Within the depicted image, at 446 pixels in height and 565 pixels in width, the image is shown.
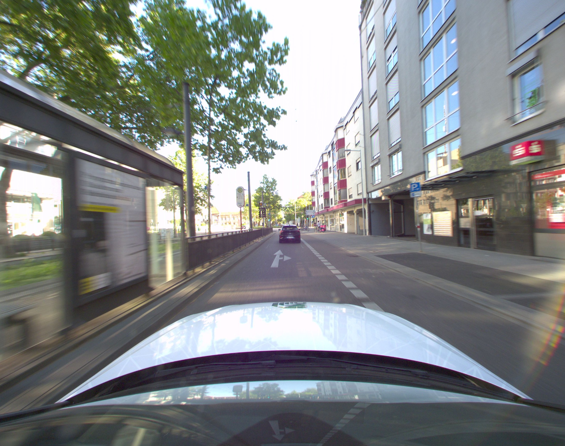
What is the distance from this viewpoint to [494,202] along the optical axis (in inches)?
337

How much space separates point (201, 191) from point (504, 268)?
36180mm

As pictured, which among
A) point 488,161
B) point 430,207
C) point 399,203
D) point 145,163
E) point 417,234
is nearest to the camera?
point 145,163

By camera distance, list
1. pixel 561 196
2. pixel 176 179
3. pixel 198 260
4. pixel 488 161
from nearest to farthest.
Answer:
1. pixel 176 179
2. pixel 198 260
3. pixel 561 196
4. pixel 488 161

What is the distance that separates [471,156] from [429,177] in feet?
9.35

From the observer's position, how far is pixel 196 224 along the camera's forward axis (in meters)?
7.40

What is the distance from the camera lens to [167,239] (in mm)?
4502

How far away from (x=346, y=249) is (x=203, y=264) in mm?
8206

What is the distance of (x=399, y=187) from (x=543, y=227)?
833 cm

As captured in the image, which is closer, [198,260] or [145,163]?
[145,163]

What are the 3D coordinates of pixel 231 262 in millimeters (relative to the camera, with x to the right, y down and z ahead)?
(-1920, 1418, 7398)

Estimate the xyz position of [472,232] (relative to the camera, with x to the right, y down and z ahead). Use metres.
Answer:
(10.31, 0.59, 11.74)

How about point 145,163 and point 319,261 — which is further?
point 319,261

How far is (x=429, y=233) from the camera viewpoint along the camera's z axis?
12.6 m

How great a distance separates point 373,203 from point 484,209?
1011 cm

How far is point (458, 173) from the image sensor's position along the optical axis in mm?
8877

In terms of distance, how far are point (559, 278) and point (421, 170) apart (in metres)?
9.45

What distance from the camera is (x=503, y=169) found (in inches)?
322

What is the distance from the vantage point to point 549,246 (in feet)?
25.8

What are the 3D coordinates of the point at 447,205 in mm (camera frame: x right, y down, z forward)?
(8448, -867, 11118)

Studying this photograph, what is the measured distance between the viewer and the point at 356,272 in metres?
6.48

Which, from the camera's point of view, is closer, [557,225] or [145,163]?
[145,163]

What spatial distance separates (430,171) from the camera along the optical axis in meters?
13.1
